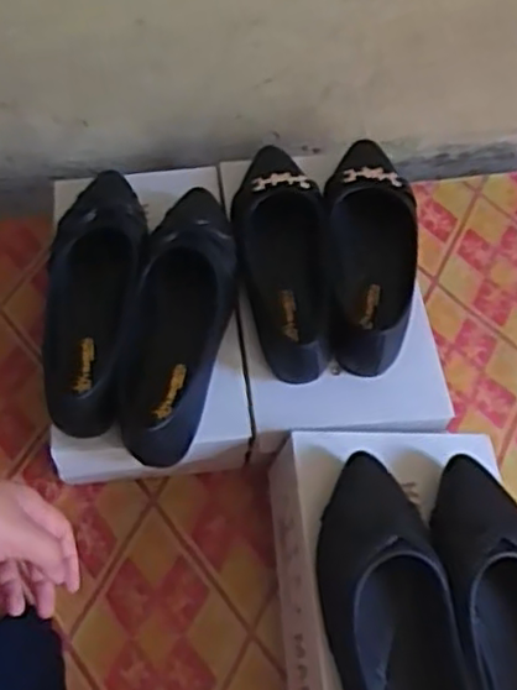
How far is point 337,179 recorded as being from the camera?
0.712 m

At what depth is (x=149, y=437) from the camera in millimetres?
634

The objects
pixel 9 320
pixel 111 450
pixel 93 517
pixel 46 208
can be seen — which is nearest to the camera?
pixel 111 450

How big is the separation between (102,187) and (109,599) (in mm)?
353

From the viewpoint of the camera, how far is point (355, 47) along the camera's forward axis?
2.395ft

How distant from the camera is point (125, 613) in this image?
686mm

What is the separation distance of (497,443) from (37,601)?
0.442 m

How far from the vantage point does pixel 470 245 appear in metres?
0.860

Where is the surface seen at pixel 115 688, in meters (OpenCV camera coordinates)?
(-0.116, 0.266, 0.665)

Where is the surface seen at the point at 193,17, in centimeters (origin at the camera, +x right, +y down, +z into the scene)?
(-5.8, -29.6, 67.3)

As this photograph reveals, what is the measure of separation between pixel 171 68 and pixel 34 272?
256mm

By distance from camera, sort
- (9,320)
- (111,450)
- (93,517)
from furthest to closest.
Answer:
(9,320)
(93,517)
(111,450)

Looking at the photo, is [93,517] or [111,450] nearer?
[111,450]

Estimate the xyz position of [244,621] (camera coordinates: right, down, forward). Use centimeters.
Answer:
(-1.5, 22.0, 68.8)

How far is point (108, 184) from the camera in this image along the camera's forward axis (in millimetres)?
706

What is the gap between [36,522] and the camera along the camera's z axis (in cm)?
50.1

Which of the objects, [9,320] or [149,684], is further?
[9,320]

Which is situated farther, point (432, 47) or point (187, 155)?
point (187, 155)

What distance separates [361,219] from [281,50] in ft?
0.599

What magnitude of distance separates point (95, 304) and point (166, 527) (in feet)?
0.672

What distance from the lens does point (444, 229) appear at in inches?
34.21

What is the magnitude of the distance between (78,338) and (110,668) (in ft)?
0.862

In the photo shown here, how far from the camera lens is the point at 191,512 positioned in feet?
2.373
